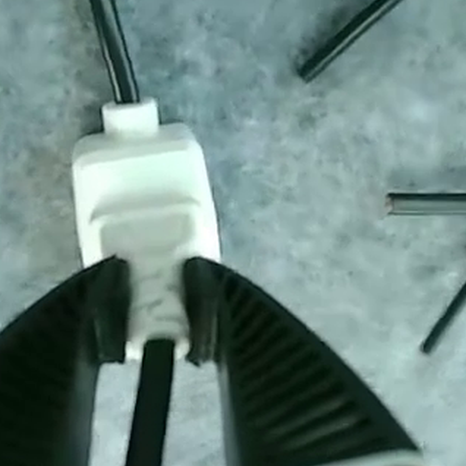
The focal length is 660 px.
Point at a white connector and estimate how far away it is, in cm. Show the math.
Position in the image: (145, 205)
Edge pixels: (134, 104), (159, 337)
Size in the image = √((159 − 134)² + (337 − 104)²) = 234 px
Real size ≈ 4.0 cm
Distance = focal length × real size ÷ size in the image = 660 × 4.0 ÷ 234 = 11.3 cm
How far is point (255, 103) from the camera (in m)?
0.121
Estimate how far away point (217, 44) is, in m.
0.116
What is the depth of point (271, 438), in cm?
8.6
